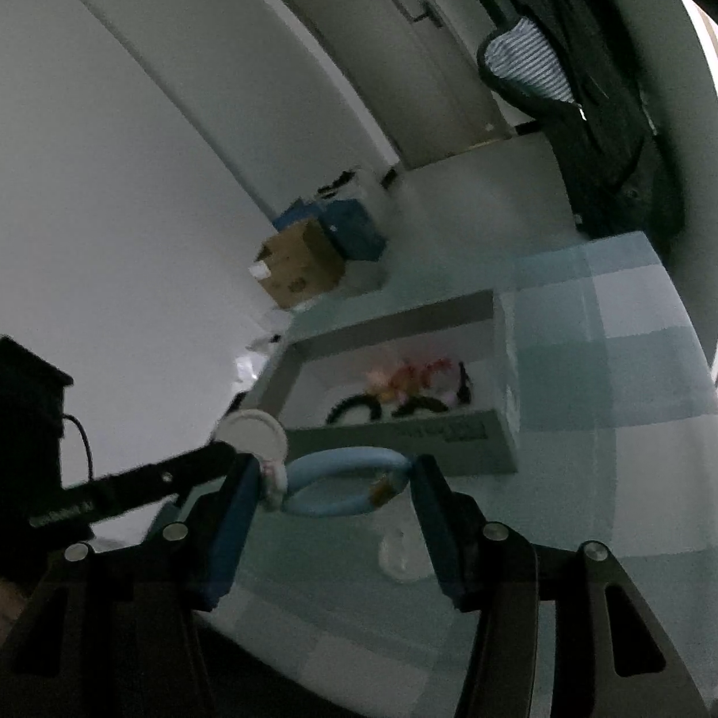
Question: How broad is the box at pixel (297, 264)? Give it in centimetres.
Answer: Roughly 29.0 cm.

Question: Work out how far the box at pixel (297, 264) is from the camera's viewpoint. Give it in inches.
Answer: It's roughly 45.9 in from the lens.

